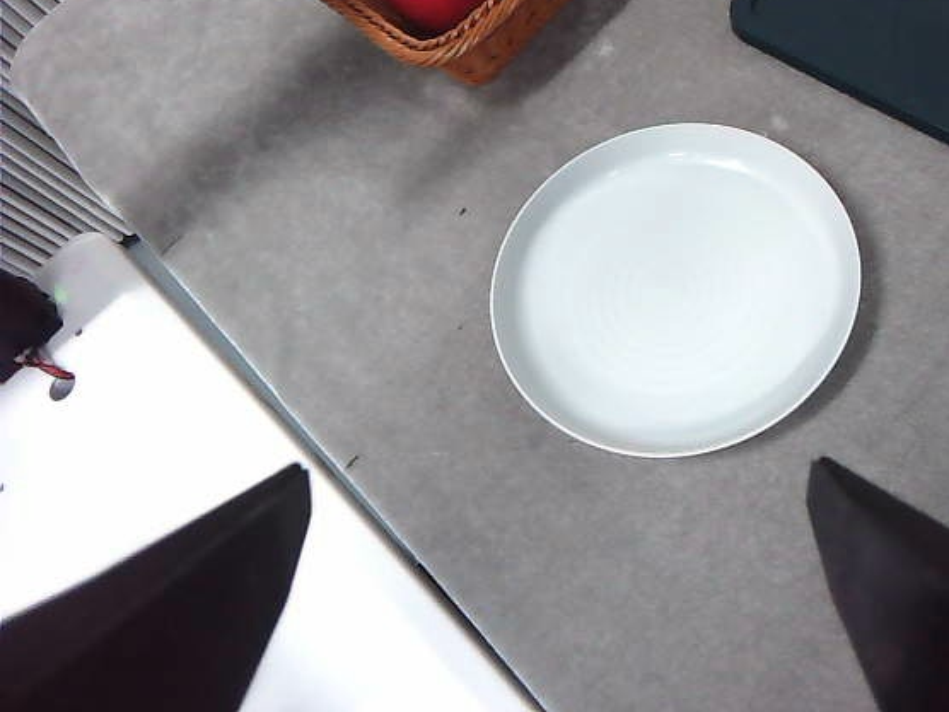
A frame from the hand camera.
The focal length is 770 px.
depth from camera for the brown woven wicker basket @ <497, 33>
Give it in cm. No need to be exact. Somewhere near 47cm.
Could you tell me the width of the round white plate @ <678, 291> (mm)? It measures about 185mm.
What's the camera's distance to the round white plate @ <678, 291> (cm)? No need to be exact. I'd say 40cm.
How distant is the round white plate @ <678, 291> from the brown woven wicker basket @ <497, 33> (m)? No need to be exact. 0.20m
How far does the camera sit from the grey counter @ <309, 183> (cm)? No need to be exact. 51cm from the camera.
